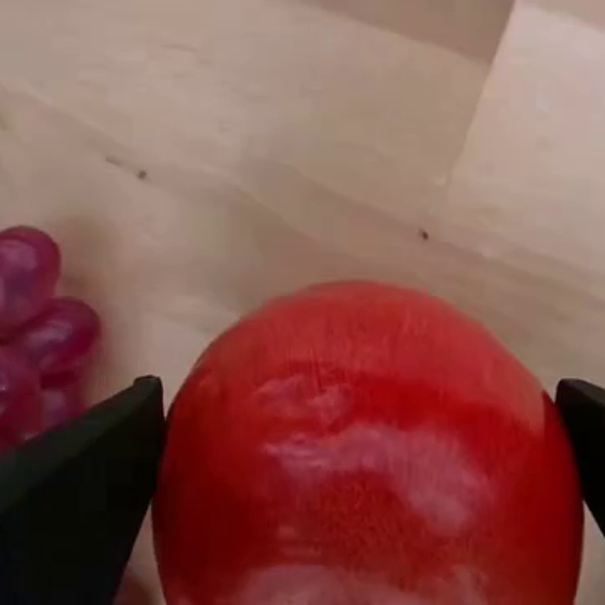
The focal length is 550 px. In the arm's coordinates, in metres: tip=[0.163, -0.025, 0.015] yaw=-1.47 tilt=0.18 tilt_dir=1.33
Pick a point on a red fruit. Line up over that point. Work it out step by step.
Red fruit: pixel (362, 446)
Where the gripper would land: (369, 398)
Error right in the picture: about 0.001 m
Error up in the picture: about 0.009 m, after correcting for the viewing angle (in raw pixels, the point is below the landing spot)
Picture right, in the arm's axes = (cos(yaw), sin(yaw)) = (cos(-1.47), sin(-1.47)) = (0.101, -0.995)
Picture up, in the arm's axes = (-sin(yaw), cos(yaw)) = (0.995, 0.101)
Move = error right * picture right + error up * picture up = 0.001 * (0.101, -0.995) + 0.009 * (0.995, 0.101) = (0.009, 0.000) m
New position = tip + move = (0.163, -0.025) + (0.009, 0.000) = (0.172, -0.025) m
Distance to move = sqrt(0.009^2 + 0.000^2) = 0.009 m
Lined up before the move (within 0.02 m)? 0.009 < 0.02, so yes
